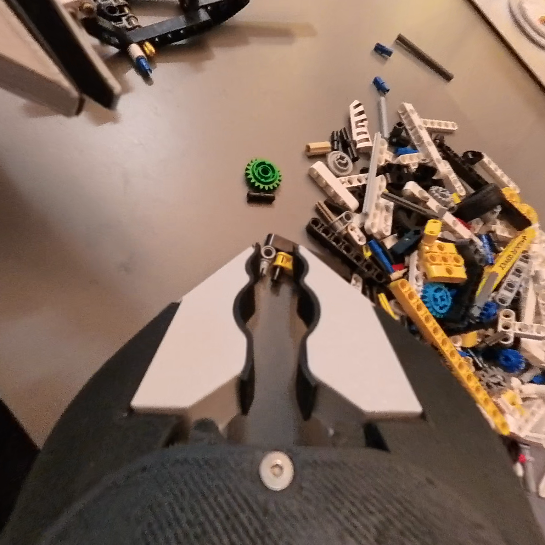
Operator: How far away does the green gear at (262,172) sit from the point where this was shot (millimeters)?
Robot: 169 mm.
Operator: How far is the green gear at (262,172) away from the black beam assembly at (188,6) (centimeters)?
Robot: 11.4 cm.
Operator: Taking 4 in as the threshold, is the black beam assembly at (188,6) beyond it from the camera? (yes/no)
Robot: Yes.
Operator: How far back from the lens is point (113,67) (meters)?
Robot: 0.162 m.
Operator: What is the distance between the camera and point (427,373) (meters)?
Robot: 0.071 m.
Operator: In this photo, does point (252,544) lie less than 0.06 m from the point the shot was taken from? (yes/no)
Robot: Yes.
